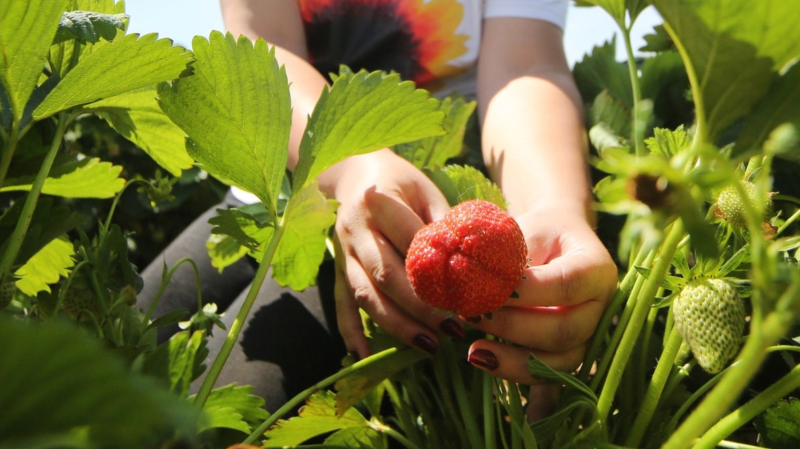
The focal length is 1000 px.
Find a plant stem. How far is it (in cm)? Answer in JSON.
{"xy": [638, 318], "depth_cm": 37.3}
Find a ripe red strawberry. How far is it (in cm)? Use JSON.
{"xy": [467, 259], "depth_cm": 41.7}
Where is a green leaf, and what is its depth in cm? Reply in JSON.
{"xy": [50, 394], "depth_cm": 24.0}
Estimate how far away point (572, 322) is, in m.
0.440
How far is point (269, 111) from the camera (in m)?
0.430
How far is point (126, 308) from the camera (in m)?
0.429
